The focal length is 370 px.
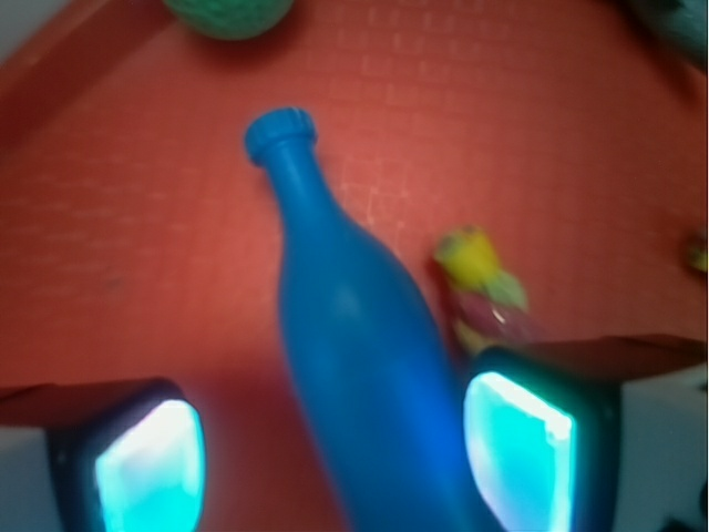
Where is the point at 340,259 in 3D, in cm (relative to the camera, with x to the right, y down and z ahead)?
(0.1, -0.2, 7.2)

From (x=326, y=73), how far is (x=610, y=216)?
0.291 ft

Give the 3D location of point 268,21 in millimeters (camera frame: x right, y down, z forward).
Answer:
(-18, -66, 92)

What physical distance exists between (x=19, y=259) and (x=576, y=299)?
0.161m

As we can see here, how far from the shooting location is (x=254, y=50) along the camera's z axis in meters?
0.104

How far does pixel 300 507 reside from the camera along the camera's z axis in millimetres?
95

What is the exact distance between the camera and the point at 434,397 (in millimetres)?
66

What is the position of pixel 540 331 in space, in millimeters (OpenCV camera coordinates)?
(54, 16, 94)

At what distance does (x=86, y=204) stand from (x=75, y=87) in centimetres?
3.8

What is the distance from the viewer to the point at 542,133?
0.098m

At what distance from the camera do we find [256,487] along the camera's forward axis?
3.77 inches

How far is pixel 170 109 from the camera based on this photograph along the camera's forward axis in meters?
0.104

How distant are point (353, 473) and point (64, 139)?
12.3 centimetres

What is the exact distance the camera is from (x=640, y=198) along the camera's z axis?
0.096 m

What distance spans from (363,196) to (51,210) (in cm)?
9.3

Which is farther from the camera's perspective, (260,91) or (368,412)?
(260,91)

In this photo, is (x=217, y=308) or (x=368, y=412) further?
(x=217, y=308)

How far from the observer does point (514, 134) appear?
0.323ft

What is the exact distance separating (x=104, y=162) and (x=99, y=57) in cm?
3.4

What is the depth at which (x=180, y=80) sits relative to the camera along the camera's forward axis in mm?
104

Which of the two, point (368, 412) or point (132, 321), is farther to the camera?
point (132, 321)
